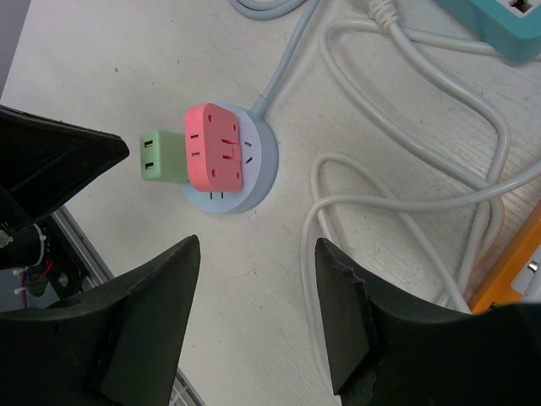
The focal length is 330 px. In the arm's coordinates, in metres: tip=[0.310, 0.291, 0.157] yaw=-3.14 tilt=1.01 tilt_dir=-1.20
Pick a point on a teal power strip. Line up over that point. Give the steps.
Teal power strip: pixel (508, 24)
Where the gripper would land: (347, 233)
Offset right in the picture ≈ 0.104 m
Offset up in the picture ≈ 0.122 m
Picture right, in the arm's axes = (cos(yaw), sin(yaw)) = (cos(-3.14), sin(-3.14)) = (-1.000, -0.002)
Picture up, in the arm's axes = (-sin(yaw), cos(yaw)) = (0.002, -1.000)
Move = offset right · picture right + offset up · picture up = 0.104 · (-1.000, -0.002) + 0.122 · (0.002, -1.000) = (-0.104, -0.122) m
New position = tip + move = (0.310, 0.291) + (-0.104, -0.122) = (0.206, 0.169) m
Distance to move = √((-0.104)² + (-0.122)²) = 0.160 m
Lined up before moving (within 0.02 m)? 0.160 ≥ 0.02, so no
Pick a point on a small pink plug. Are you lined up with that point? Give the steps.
Small pink plug: pixel (213, 144)
Where the gripper would land: (347, 233)
Offset right in the picture ≈ -0.077 m
Offset up in the picture ≈ 0.065 m
Picture right, in the arm's axes = (cos(yaw), sin(yaw)) = (cos(-3.14), sin(-3.14)) = (-1.000, -0.002)
Picture up, in the arm's axes = (-sin(yaw), cos(yaw)) = (0.002, -1.000)
Move = offset right · picture right + offset up · picture up = -0.077 · (-1.000, -0.002) + 0.065 · (0.002, -1.000) = (0.077, -0.065) m
New position = tip + move = (0.310, 0.291) + (0.077, -0.065) = (0.387, 0.226) m
Distance to move = √(0.077² + (-0.065)²) = 0.101 m
Lined up (within 0.02 m)? 0.101 ≥ 0.02, so no
